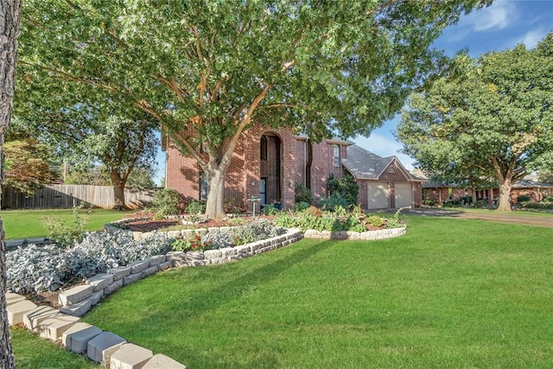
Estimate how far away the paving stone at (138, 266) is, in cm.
527.9
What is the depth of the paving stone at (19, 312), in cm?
331.4
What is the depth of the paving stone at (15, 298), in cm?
366.4
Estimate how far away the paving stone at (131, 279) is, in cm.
502.9
